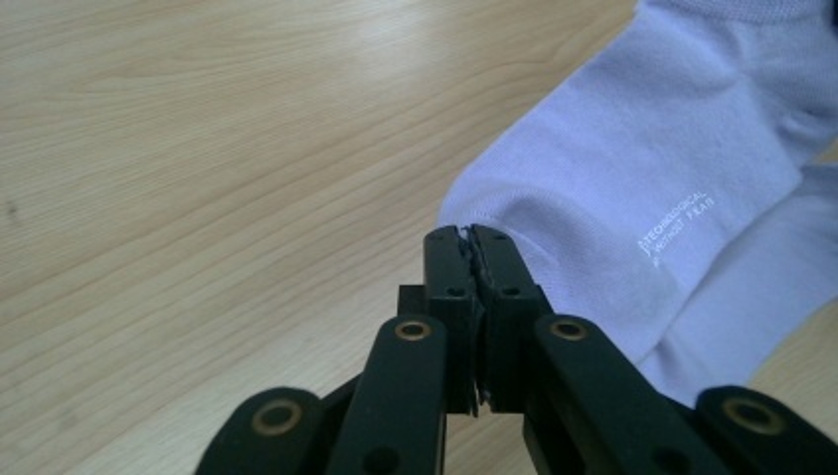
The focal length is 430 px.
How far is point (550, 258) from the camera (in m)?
0.12
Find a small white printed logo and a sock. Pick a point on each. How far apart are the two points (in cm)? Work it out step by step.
Small white printed logo: at (696, 202), depth: about 14.6 cm
Sock: at (659, 151), depth: about 14.9 cm
Difference in the image plane: about 2.2 cm
Depth difference = 14.9 - 14.6 = 0.3 cm
Straight-line distance = sqrt(difference in the image plane^2 + depth difference^2) = sqrt(2.2^2 + 0.3^2) = 2.2 cm
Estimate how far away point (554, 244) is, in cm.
12.0
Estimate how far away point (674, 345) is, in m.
0.18
